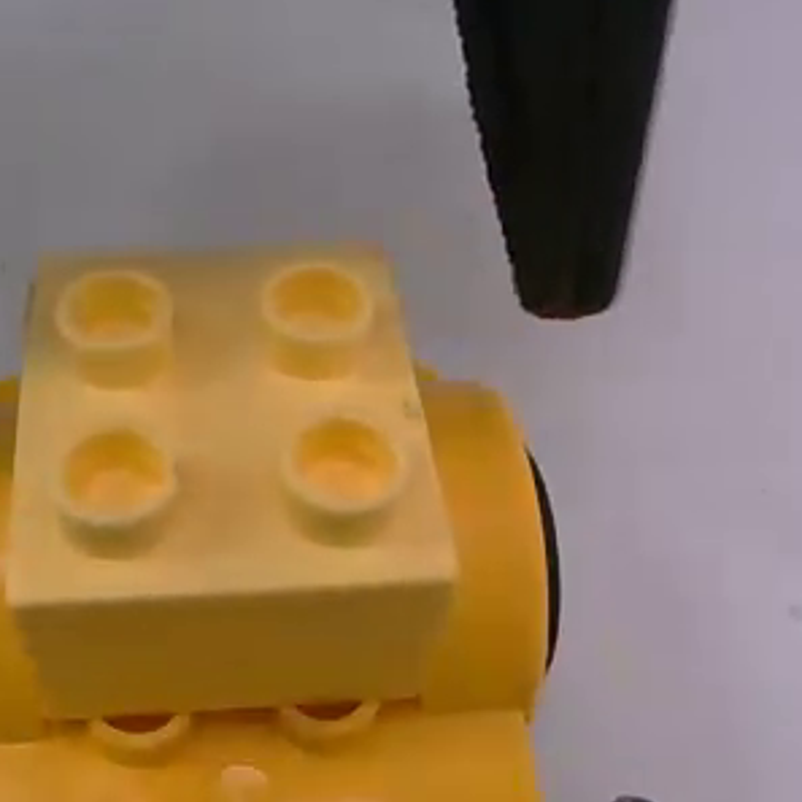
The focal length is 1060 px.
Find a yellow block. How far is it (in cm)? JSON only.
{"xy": [233, 533], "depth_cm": 7.5}
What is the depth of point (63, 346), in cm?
8.4
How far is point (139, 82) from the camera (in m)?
0.17
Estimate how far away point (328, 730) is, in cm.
8.4
